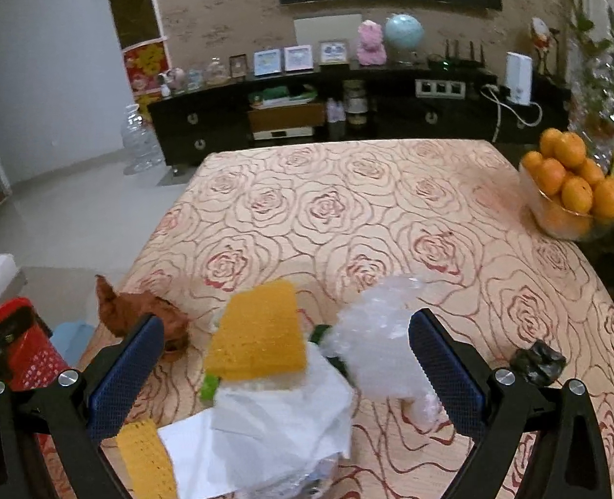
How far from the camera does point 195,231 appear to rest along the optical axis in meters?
0.426

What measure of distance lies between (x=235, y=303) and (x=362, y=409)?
0.134 m

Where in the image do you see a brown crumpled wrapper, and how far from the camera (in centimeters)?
[133,309], 24.8 centimeters

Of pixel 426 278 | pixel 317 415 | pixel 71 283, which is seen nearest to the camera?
pixel 317 415

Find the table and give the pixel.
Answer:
(387,213)

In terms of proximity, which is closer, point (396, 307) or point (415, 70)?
point (396, 307)

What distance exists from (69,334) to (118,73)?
1.910 meters

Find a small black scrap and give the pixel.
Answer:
[538,362]

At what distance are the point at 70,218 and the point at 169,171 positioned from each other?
711 millimetres

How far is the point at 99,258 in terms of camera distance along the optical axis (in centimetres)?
107.7

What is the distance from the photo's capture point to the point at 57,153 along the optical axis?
191.3 centimetres

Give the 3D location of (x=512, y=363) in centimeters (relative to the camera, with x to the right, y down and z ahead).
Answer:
(16.8, 9.4, 19.1)

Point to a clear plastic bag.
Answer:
(381, 340)

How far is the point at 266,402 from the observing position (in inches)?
6.41

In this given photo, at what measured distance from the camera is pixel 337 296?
1.022 ft

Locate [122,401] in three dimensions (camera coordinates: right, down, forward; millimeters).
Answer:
(-53, 46, 69)

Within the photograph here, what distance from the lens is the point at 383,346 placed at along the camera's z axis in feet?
0.615

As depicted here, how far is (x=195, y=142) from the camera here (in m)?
1.373

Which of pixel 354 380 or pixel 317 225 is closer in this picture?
pixel 354 380

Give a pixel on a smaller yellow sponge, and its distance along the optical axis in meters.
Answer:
(145, 460), 0.173 meters

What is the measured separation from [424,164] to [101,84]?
7.252ft

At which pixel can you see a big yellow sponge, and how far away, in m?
(259,332), 0.191 m

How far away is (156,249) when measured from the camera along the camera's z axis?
0.404 metres
